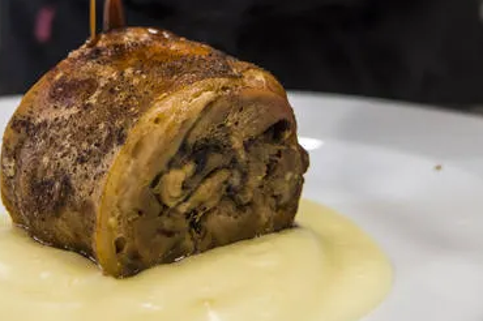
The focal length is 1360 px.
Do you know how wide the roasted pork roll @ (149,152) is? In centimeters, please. Somewhere near 7.7 centimeters.
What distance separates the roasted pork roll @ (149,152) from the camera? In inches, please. Somewhere near 13.1 inches.
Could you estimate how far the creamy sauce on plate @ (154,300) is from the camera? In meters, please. Looks like 0.317 meters.
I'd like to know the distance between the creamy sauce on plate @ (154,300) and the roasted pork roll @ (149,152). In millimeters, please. About 37 millimeters, straight-line.
